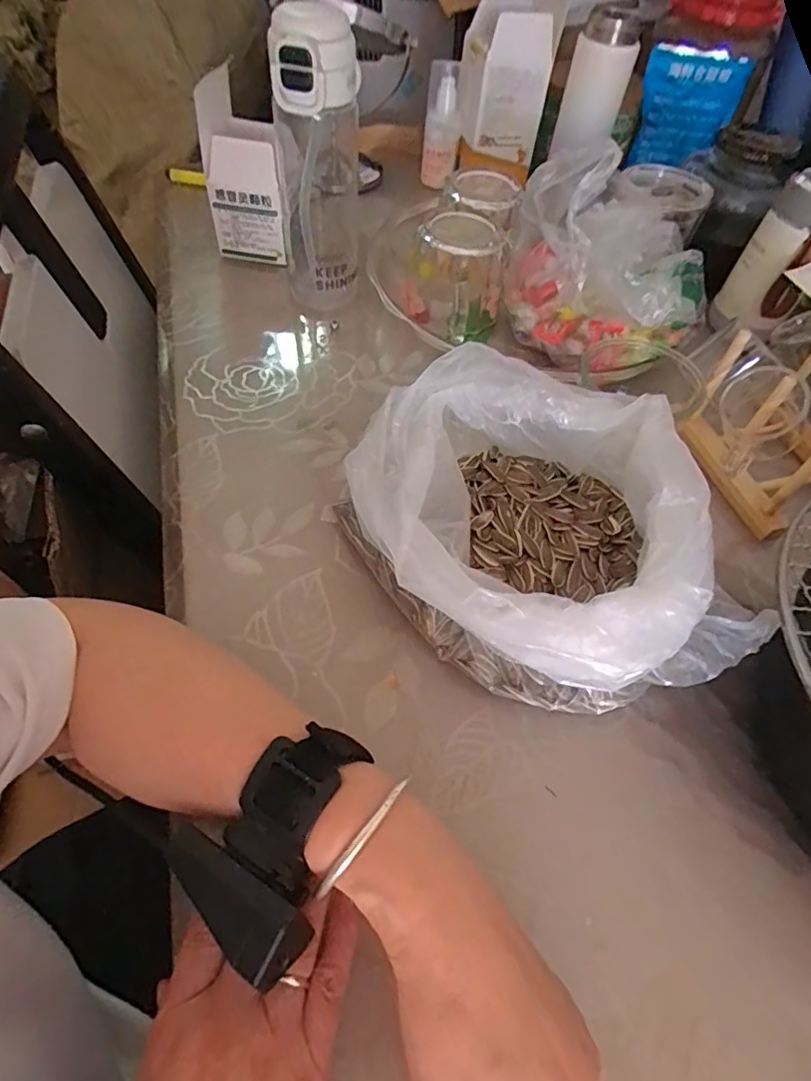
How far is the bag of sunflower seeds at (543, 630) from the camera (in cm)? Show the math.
Endpoints: (453, 348), (634, 701)
True span ≈ 25.1 cm
Span in pixels = sqrt((634 - 453)^2 + (701 - 348)^2) = 397 px
Focal length ≈ 560 px
Distance from the camera = focal length * true span / span in pixels = 560 * 25.1 / 397 = 35.4 cm
